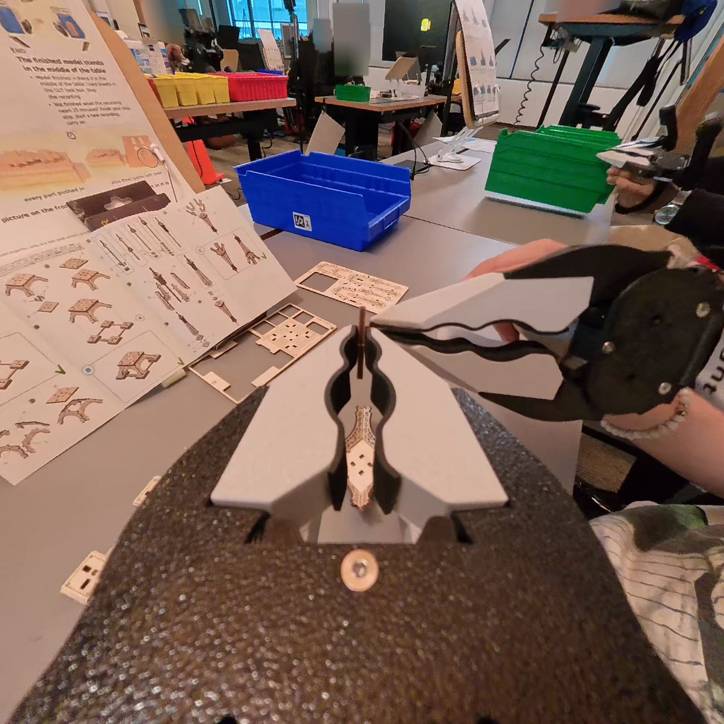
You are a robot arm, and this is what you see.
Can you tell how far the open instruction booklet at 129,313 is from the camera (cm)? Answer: Its depth is about 32.4 centimetres.
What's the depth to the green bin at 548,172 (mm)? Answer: Somewhere near 734 millimetres.
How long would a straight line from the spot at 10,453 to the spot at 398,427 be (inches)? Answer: Looks like 13.9 inches.
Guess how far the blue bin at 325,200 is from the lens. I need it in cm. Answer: Approximately 53.3 centimetres.
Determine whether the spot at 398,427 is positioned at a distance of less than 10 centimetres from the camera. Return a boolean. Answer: True
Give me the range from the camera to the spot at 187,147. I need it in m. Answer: Looks like 2.772 metres.
